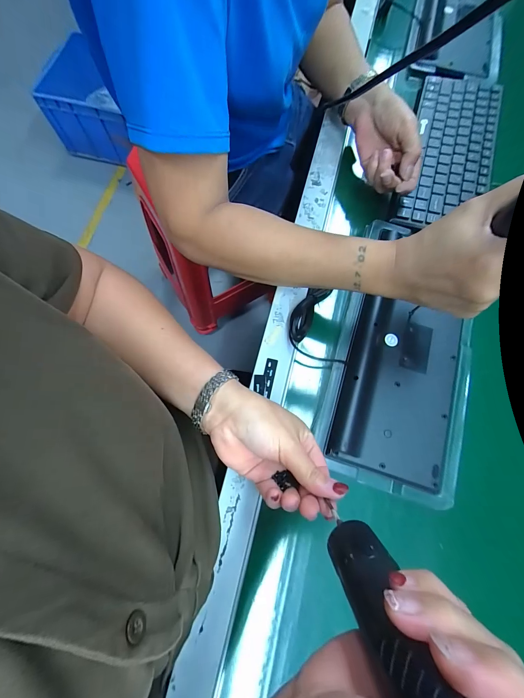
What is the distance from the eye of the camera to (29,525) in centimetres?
12.7

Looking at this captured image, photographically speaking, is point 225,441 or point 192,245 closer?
point 225,441

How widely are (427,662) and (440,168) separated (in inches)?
20.45

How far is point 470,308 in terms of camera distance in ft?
0.77

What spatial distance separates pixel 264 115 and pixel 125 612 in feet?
1.64

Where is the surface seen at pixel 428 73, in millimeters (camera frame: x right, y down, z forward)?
(271, -450, 466)

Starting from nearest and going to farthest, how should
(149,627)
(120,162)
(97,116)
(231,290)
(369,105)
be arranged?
(149,627), (369,105), (231,290), (97,116), (120,162)

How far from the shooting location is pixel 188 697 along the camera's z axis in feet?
0.83

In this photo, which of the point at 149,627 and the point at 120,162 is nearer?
the point at 149,627

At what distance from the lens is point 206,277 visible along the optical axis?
0.89 metres

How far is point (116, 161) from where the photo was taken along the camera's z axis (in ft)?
4.56

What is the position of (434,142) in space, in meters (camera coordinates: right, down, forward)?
(0.255, -0.305, 0.422)

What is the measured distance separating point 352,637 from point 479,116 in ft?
2.10

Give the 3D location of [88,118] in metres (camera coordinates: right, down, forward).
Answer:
(-0.737, -0.982, 1.215)

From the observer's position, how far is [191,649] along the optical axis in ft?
0.86

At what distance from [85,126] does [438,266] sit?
65.20 inches

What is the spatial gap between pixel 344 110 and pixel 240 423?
0.45 metres

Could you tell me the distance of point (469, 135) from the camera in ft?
1.38

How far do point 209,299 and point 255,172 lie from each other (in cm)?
49.4

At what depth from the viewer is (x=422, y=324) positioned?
34.7 cm

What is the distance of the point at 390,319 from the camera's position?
1.131ft

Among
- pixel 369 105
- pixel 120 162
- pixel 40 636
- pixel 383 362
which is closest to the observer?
pixel 40 636
